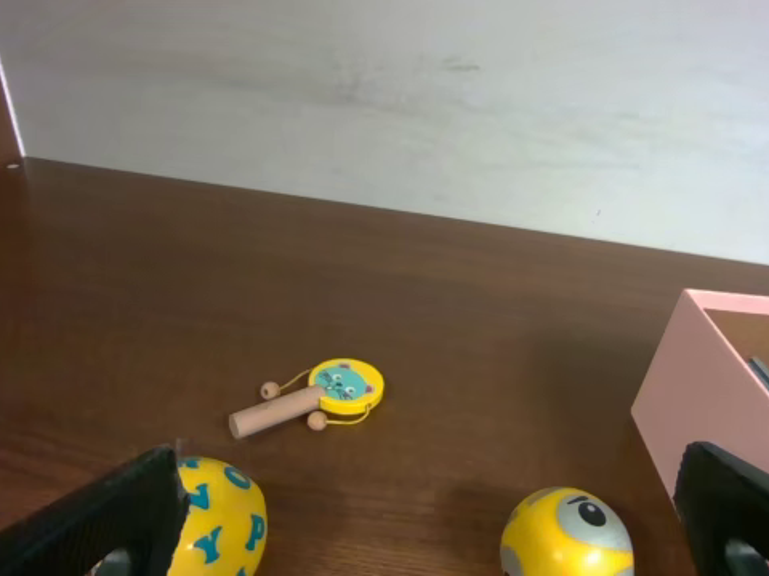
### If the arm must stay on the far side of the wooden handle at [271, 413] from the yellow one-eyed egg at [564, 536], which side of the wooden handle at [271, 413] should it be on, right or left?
left

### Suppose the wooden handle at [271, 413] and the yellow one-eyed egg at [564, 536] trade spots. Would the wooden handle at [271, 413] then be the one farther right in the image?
yes

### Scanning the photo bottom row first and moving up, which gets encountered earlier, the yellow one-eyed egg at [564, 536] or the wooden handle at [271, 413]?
the yellow one-eyed egg

